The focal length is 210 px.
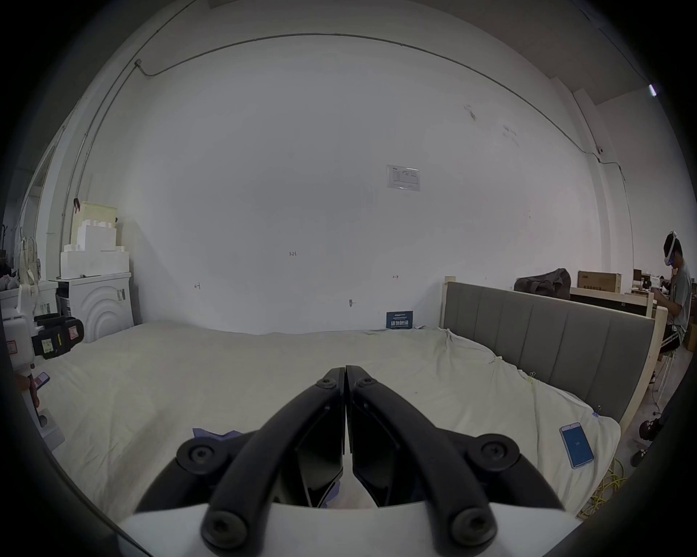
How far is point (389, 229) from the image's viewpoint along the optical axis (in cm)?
121.4

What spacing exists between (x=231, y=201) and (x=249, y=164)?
10.34 inches

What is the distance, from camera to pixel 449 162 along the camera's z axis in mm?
1232

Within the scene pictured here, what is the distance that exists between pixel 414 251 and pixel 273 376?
1036 mm

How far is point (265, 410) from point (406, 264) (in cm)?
107.3

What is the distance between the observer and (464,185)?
4.130ft

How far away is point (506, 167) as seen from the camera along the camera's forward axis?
129.8 cm

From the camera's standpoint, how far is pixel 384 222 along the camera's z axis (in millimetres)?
1208

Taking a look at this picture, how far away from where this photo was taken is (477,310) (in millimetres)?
873

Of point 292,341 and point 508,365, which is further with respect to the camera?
point 292,341

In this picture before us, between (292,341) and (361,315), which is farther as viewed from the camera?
(361,315)

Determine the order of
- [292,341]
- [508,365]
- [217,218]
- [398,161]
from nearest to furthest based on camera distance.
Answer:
[508,365], [292,341], [217,218], [398,161]

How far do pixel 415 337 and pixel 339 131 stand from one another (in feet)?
4.384

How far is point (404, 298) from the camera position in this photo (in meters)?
1.257

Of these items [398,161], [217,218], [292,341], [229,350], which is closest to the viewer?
[229,350]

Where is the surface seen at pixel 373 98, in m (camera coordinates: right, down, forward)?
(0.179, -1.323, 1.124)

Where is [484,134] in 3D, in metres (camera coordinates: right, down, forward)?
(1.184, -1.263, 1.252)

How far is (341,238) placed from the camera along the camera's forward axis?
1184 mm

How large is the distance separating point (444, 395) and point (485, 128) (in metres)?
2.081

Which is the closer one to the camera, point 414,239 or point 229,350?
point 229,350

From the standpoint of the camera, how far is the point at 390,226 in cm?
121.3

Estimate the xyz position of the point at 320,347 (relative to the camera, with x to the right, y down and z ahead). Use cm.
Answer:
(-13.5, 32.4, 94.2)

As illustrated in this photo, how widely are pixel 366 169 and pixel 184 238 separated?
1261 millimetres
